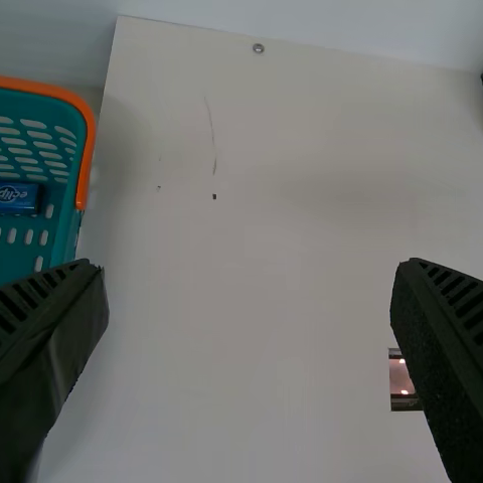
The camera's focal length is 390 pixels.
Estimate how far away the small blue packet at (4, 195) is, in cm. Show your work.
Real size ≈ 4.2 cm
Endpoints: (4, 181), (4, 213)
Size in pixels = 213 - 181 = 32 px
Depth = focal length · real size / size in pixels = 390 · 4.2 / 32 = 51.2 cm
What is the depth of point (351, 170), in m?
0.460
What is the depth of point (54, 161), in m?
0.466
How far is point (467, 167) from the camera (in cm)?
49.4
